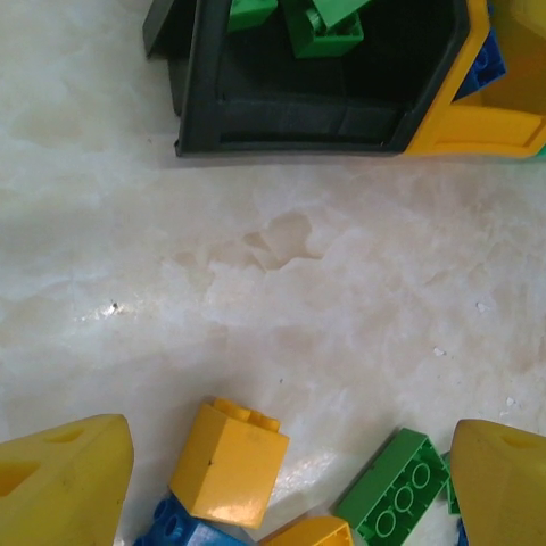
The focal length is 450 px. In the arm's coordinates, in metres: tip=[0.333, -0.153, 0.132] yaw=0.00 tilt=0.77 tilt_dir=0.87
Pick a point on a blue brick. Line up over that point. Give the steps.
Blue brick: pixel (175, 528)
Going straight down, the gripper lands at: (148, 379)
Offset right in the image ≈ 0.006 m
Offset up in the image ≈ -0.054 m
Image right, in the arm's axes = (cos(yaw), sin(yaw)) = (cos(0.00), sin(0.00)) = (1.000, 0.000)
Image up, in the arm's axes = (-sin(yaw), cos(yaw)) = (0.000, 1.000)
Move = offset right × image right + offset up × image up = 0.006 × (1.000, 0.000) + (-0.054) × (0.000, 1.000) = (0.006, -0.054) m
Goal = tip + move = (0.333, -0.153) + (0.006, -0.054) = (0.339, -0.207) m
Length of the move = √(0.006² + (-0.054)²) = 0.054 m
Already lined up (within 0.02 m)? 0.054 ≥ 0.02, so no
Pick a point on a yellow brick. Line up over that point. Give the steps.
Yellow brick: pixel (231, 460)
Going straight down, the gripper lands at: (148, 379)
Offset right in the image ≈ 0.026 m
Offset up in the image ≈ -0.030 m
Image right, in the arm's axes = (cos(yaw), sin(yaw)) = (cos(0.00), sin(0.00)) = (1.000, 0.000)
Image up, in the arm's axes = (-sin(yaw), cos(yaw)) = (0.000, 1.000)
Move = offset right × image right + offset up × image up = 0.026 × (1.000, 0.000) + (-0.030) × (0.000, 1.000) = (0.026, -0.030) m
Goal = tip + move = (0.333, -0.153) + (0.026, -0.030) = (0.359, -0.183) m
Length of the move = √(0.026² + (-0.030)²) = 0.040 m
Already lined up (within 0.02 m)? 0.040 ≥ 0.02, so no
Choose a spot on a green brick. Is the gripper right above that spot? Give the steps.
Green brick: pixel (388, 501)
Going straight down, the gripper lands at: (148, 379)
Offset right in the image ≈ 0.121 m
Offset up in the image ≈ -0.068 m
Image right, in the arm's axes = (cos(yaw), sin(yaw)) = (cos(0.00), sin(0.00)) = (1.000, 0.000)
Image up, in the arm's axes = (-sin(yaw), cos(yaw)) = (0.000, 1.000)
Move = offset right × image right + offset up × image up = 0.121 × (1.000, 0.000) + (-0.068) × (0.000, 1.000) = (0.121, -0.068) m
Goal = tip + move = (0.333, -0.153) + (0.121, -0.068) = (0.454, -0.221) m
Length of the move = √(0.121² + (-0.068)²) = 0.139 m
Lined up (within 0.02 m)? 0.139 ≥ 0.02, so no
